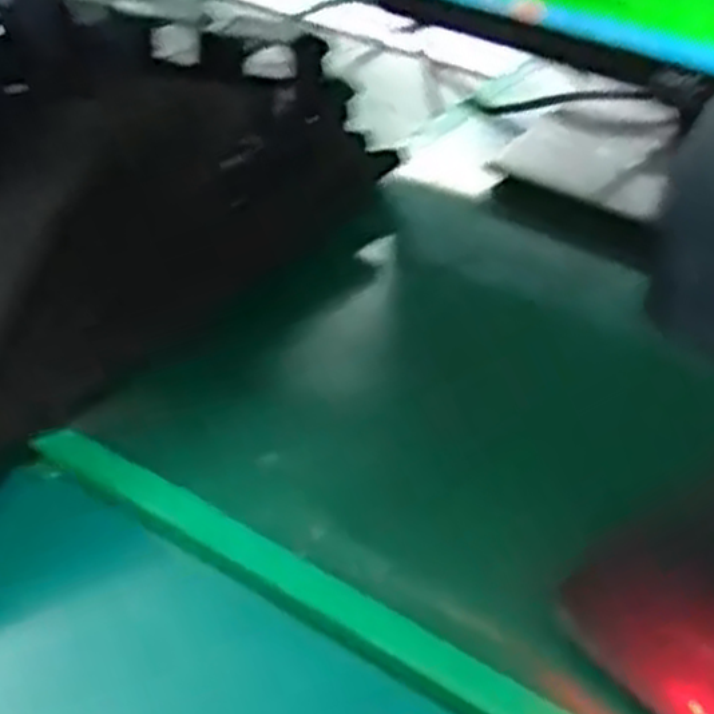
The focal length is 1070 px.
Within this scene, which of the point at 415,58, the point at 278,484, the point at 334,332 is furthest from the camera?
the point at 415,58

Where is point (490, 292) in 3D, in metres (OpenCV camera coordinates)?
(0.076, -0.036, 0.611)

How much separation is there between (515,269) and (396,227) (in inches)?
3.07

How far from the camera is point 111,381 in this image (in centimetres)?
53.4

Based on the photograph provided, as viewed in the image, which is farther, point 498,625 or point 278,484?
point 278,484

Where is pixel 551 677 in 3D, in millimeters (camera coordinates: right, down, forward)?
(75, 124, 402)

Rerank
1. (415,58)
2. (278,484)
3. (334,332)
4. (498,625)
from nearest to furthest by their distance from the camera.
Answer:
1. (498,625)
2. (278,484)
3. (334,332)
4. (415,58)

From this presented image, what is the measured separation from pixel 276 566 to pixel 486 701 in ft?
0.34

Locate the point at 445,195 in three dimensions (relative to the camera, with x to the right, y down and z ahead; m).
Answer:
(0.054, -0.096, 0.651)

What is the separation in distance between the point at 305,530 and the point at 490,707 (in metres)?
0.12

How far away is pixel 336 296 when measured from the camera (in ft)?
2.00

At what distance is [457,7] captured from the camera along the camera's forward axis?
2.215 ft

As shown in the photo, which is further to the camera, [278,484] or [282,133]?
[282,133]

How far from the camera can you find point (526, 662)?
0.41 metres

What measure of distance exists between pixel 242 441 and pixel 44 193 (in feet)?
0.46

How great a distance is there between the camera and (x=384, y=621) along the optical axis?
41.7cm

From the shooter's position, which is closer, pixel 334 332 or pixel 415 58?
pixel 334 332

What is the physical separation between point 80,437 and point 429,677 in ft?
0.69

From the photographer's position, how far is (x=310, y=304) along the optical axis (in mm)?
605

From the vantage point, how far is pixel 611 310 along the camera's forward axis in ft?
1.94

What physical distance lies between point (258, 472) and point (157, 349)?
0.09 meters

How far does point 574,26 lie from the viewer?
2.088ft

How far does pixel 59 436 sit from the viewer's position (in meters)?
0.52
